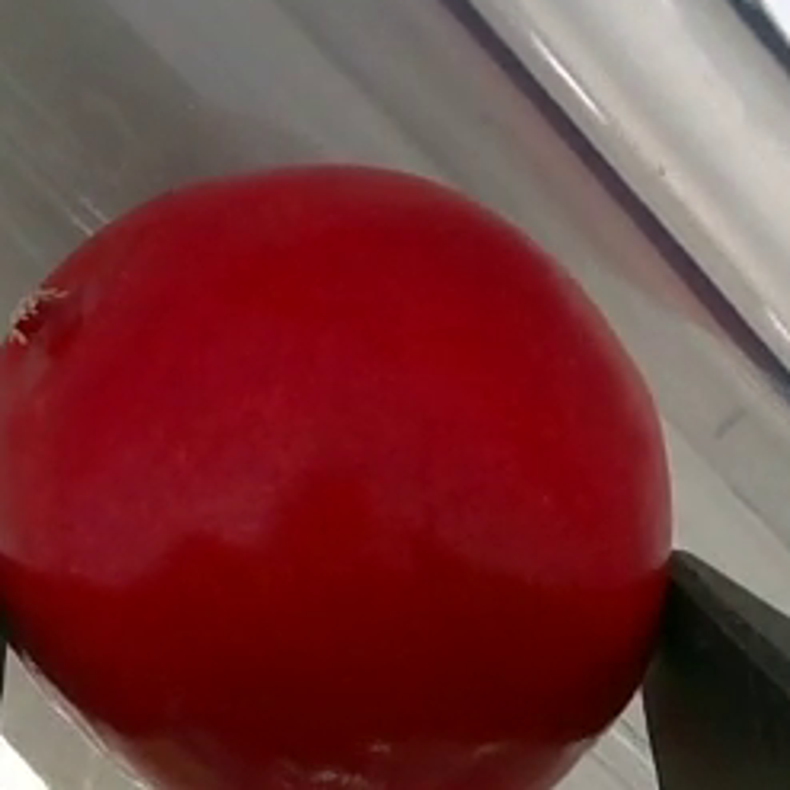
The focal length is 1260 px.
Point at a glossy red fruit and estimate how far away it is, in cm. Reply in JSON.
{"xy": [321, 455], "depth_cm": 11.3}
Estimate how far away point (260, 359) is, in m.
0.115
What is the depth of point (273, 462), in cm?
11.4
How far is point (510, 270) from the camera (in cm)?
12.4
